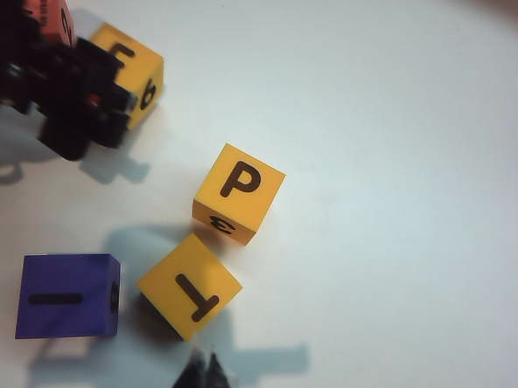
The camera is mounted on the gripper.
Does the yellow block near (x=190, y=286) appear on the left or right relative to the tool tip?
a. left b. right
a

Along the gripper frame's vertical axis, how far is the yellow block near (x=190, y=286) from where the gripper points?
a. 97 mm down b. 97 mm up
a

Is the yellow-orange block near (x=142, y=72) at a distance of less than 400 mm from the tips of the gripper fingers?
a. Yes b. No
a

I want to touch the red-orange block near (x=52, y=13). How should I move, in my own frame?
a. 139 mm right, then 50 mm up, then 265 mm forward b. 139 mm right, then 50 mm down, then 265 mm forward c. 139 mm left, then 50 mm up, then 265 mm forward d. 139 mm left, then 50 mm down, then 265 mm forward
c

